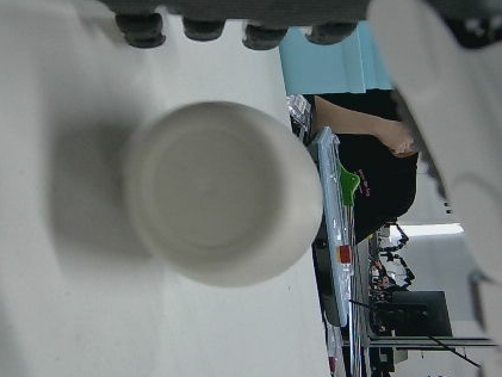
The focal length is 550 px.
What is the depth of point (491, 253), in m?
0.147
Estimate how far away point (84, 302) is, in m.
0.203
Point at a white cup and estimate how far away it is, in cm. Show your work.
Location: (222, 184)
Endpoints: (124, 194), (321, 194)
Size in the image = 321 - 124 = 197 px
Real size ≈ 7.5 cm
Depth = focal length * real size / size in the image = 550 * 7.5 / 197 = 20.9 cm
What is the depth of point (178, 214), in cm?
20.4
